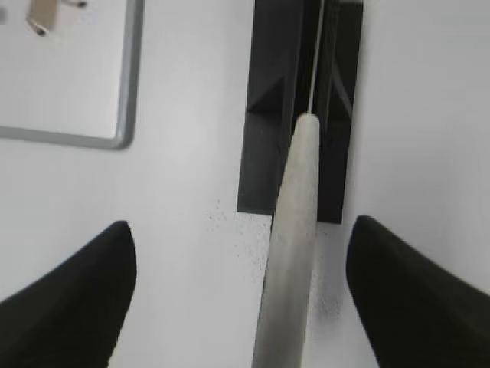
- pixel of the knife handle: (295, 231)
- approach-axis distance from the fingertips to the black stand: 0.173 m
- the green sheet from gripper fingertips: Not in view
